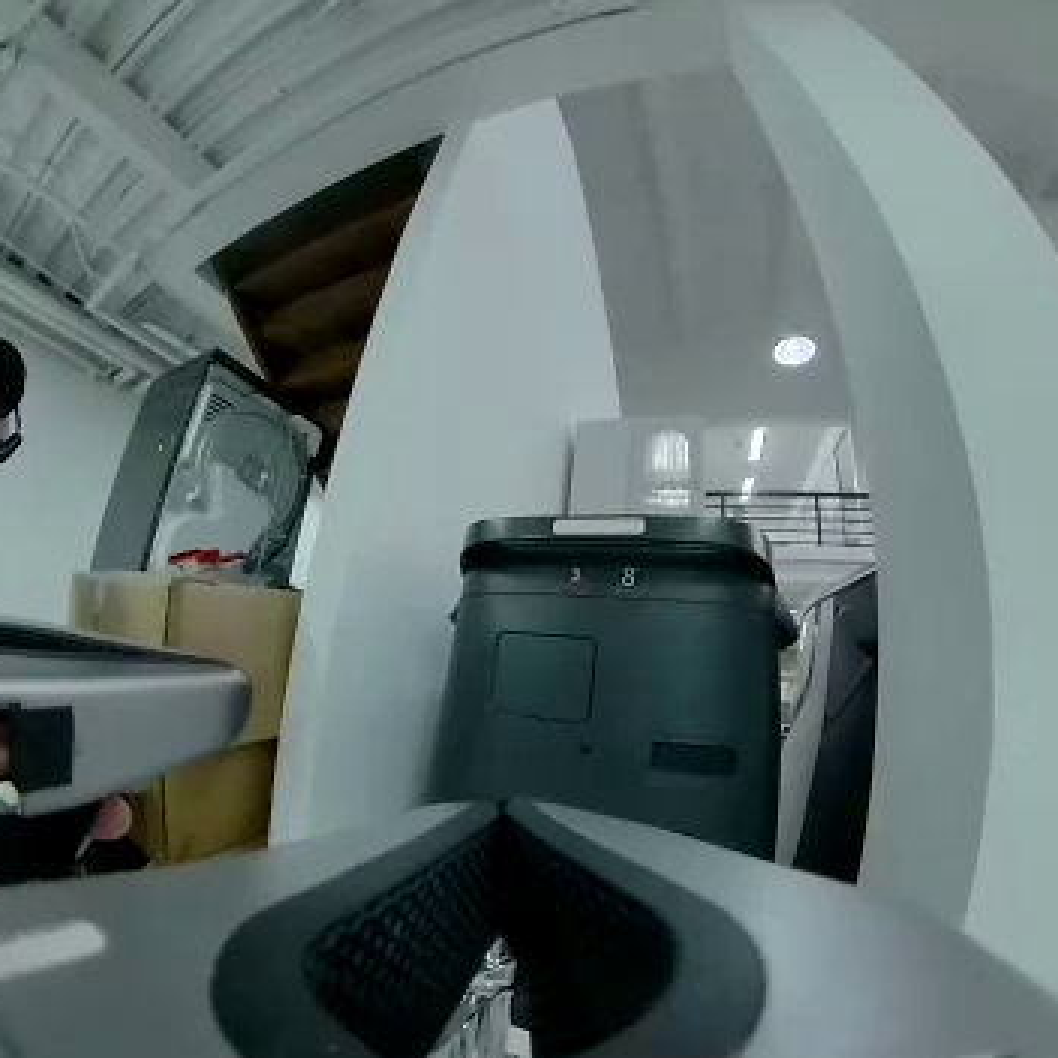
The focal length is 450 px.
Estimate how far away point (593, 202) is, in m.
3.56
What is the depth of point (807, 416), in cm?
486.4
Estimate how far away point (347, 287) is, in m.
1.72
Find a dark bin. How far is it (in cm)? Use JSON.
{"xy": [617, 647], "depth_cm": 61.9}
